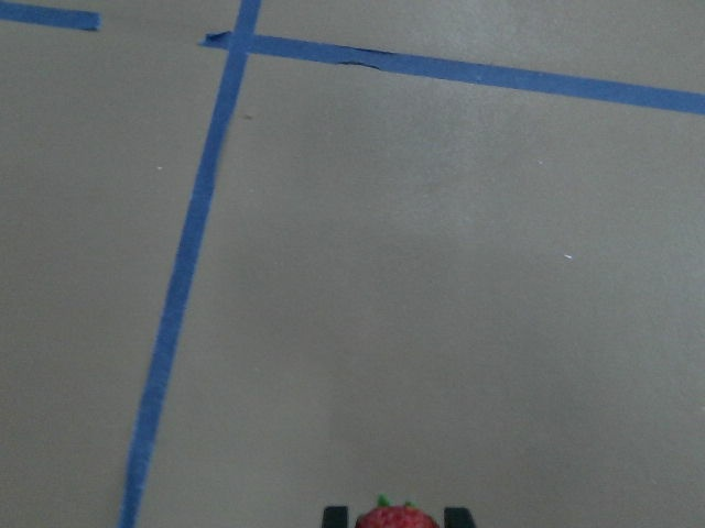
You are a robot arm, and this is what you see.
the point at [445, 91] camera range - 9.1 inches
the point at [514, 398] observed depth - 8.1 inches
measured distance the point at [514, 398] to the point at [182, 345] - 5.5 inches
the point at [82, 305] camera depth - 8.6 inches
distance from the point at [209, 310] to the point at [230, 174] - 2.4 inches
